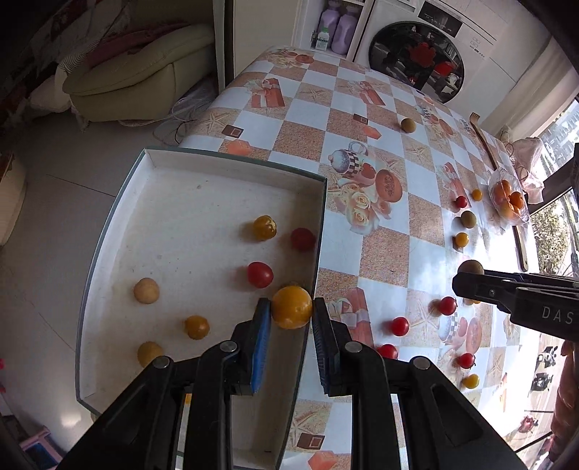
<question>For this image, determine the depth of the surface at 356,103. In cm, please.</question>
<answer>Depth: 32.9 centimeters.</answer>
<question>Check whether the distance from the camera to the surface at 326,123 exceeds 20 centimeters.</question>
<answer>Yep.</answer>
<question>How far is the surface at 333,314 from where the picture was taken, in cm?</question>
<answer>Approximately 20.9 centimeters.</answer>
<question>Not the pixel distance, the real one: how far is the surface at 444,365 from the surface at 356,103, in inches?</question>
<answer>It comes to 16.9 inches.</answer>
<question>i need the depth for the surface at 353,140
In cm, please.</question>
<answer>Around 29.1 centimeters.</answer>
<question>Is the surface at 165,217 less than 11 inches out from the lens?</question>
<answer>Yep.</answer>
